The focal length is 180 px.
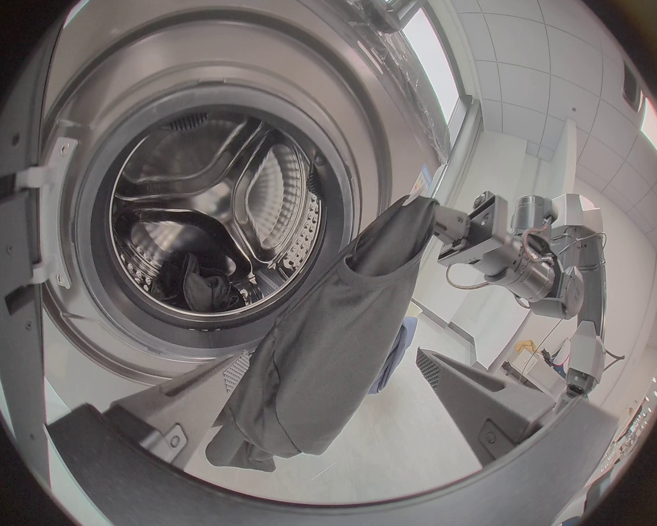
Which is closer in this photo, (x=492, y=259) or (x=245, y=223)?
(x=492, y=259)

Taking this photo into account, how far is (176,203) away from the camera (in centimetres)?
30.3

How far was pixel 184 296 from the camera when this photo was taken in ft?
0.866

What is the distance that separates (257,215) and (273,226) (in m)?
0.065

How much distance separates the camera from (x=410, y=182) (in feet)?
0.889

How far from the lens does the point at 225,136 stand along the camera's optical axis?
12.25 inches

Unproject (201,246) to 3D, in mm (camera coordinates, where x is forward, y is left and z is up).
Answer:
(394, 320, 42)

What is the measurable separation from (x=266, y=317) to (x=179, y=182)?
334 millimetres

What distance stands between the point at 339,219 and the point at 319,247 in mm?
79

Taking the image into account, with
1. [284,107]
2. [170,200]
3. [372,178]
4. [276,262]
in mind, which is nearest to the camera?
[284,107]

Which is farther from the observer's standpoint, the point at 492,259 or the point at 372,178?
the point at 372,178

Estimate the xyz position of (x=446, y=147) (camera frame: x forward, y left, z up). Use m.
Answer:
(0.274, -0.232, 0.228)

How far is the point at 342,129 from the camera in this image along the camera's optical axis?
17.0cm

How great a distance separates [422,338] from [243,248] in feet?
6.371

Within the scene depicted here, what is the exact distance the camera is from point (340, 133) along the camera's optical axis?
17.4cm

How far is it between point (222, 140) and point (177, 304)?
0.352 meters

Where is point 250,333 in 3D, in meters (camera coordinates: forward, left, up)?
(0.260, 0.125, -0.112)

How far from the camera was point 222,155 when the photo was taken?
319 mm

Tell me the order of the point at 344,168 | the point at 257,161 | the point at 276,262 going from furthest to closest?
the point at 276,262, the point at 257,161, the point at 344,168

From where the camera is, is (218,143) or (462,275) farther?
(462,275)

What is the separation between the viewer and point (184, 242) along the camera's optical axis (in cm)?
36.3

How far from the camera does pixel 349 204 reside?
0.222 meters

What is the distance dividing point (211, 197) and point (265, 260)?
245 millimetres
